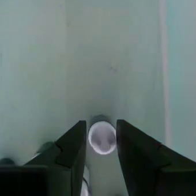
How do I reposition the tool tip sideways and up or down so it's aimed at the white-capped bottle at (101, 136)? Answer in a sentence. Adjust 0.0 cm left and 0.4 cm down.
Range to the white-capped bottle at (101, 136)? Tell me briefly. 10.6 cm.
